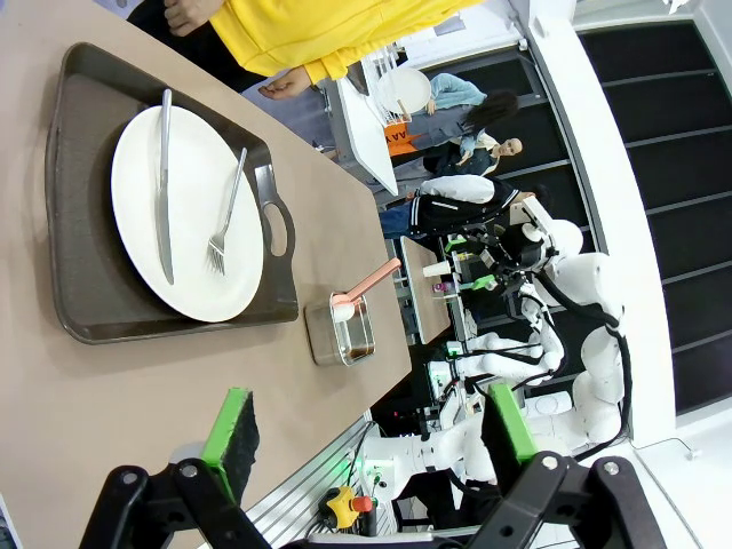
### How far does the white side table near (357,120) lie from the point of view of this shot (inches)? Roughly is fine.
56

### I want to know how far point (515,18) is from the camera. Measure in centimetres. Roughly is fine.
414

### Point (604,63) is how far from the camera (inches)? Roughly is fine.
152

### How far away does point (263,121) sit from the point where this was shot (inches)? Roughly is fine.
27

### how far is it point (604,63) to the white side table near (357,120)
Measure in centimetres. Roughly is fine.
424

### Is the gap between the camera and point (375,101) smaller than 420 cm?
Yep.

